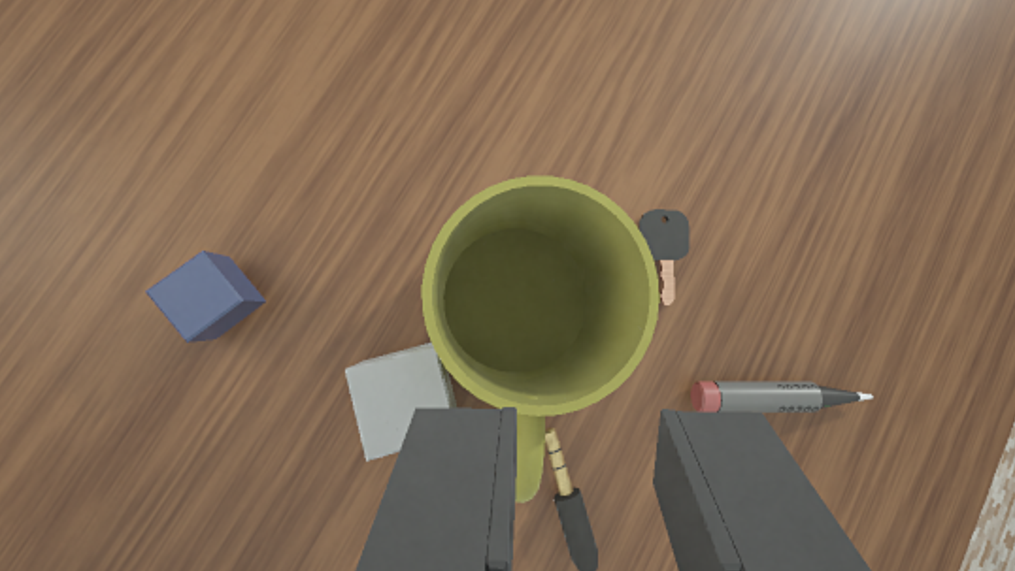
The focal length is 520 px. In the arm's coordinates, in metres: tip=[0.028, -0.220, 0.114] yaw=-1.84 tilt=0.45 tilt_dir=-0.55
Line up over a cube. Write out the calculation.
Cube: at (397, 394)
Going straight down, the gripper lands at: (507, 358)
Error right in the picture ≈ -0.046 m
Error up in the picture ≈ -0.011 m
Picture right, in the arm's axes = (cos(yaw), sin(yaw)) = (cos(-1.84), sin(-1.84)) = (-0.266, -0.964)
Picture up, in the arm's axes = (-sin(yaw), cos(yaw)) = (0.964, -0.266)
Move = error right · picture right + error up · picture up = -0.046 · (-0.266, -0.964) + (-0.011) · (0.964, -0.266) = (0.002, 0.047) m
Goal = tip + move = (0.028, -0.220) + (0.002, 0.047) = (0.030, -0.173) m
Distance to move = √(0.002² + 0.047²) = 0.047 m
Lined up before the move (within 0.02 m)? 0.047 ≥ 0.02, so no
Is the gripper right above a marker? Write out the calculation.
Marker: at (768, 396)
Going straight down, the gripper lands at: (507, 358)
Error right in the picture ≈ 0.123 m
Error up in the picture ≈ -0.017 m
Picture right, in the arm's axes = (cos(yaw), sin(yaw)) = (cos(-1.84), sin(-1.84)) = (-0.266, -0.964)
Picture up, in the arm's axes = (-sin(yaw), cos(yaw)) = (0.964, -0.266)
Move = error right · picture right + error up · picture up = 0.123 · (-0.266, -0.964) + (-0.017) · (0.964, -0.266) = (-0.049, -0.114) m
Goal = tip + move = (0.028, -0.220) + (-0.049, -0.114) = (-0.021, -0.334) m
Distance to move = √((-0.049)² + (-0.114)²) = 0.124 m
Lined up (within 0.02 m)? 0.124 ≥ 0.02, so no
